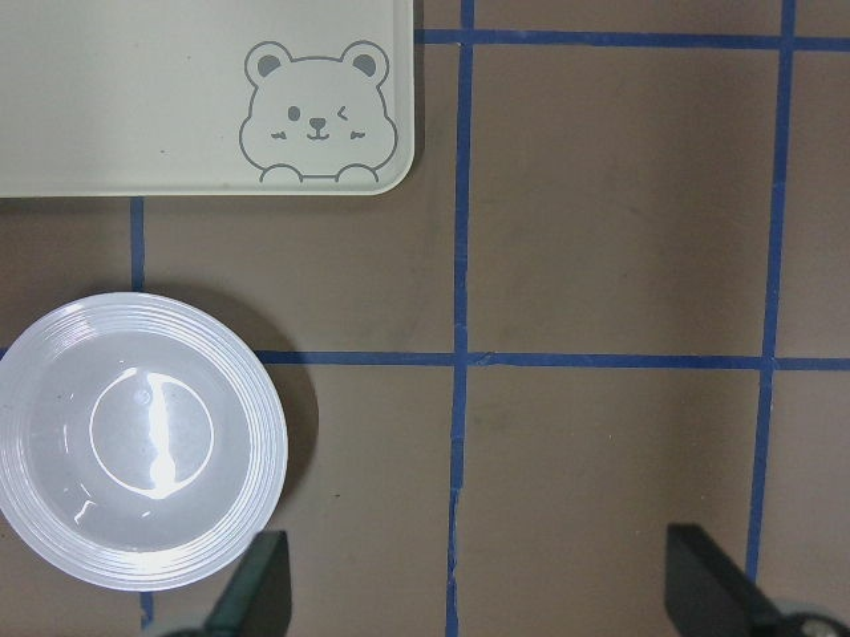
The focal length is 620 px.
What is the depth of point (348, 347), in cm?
47.6
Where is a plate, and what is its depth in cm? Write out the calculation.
Position in the image: (142, 424)
Edges: (143, 293), (143, 589)
Size in pixels = 589 − 293 = 296 px
Actual size ≈ 22.6 cm
Depth = focal length × actual size / size in pixels = 620 × 22.6 / 296 = 47.3 cm
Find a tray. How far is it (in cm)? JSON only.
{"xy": [130, 96], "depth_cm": 45.1}
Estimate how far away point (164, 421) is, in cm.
47.6
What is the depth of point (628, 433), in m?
0.485
